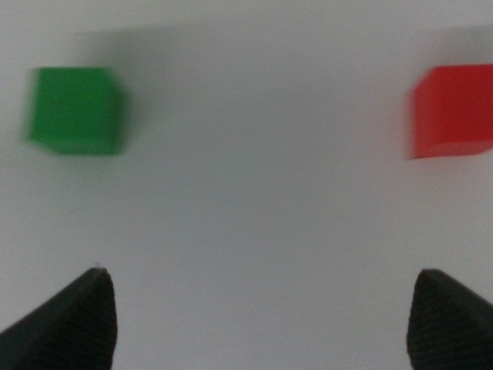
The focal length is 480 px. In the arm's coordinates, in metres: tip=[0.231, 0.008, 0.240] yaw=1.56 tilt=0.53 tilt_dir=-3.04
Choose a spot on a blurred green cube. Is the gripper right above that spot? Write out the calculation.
Blurred green cube: pixel (76, 112)
Spot straight below the gripper: (264, 275)
Error right in the picture ≈ -0.123 m
Error up in the picture ≈ 0.105 m
Picture right, in the arm's axes = (cos(yaw), sin(yaw)) = (cos(1.56), sin(1.56)) = (0.011, 1.000)
Picture up, in the arm's axes = (-sin(yaw), cos(yaw)) = (-1.000, 0.011)
Move = error right × picture right + error up × picture up = -0.123 × (0.011, 1.000) + 0.105 × (-1.000, 0.011) = (-0.106, -0.122) m
Goal = tip + move = (0.231, 0.008) + (-0.106, -0.122) = (0.125, -0.114) m
Distance to move = √((-0.106)² + (-0.122)²) = 0.162 m
Lined up (within 0.02 m)? 0.162 ≥ 0.02, so no
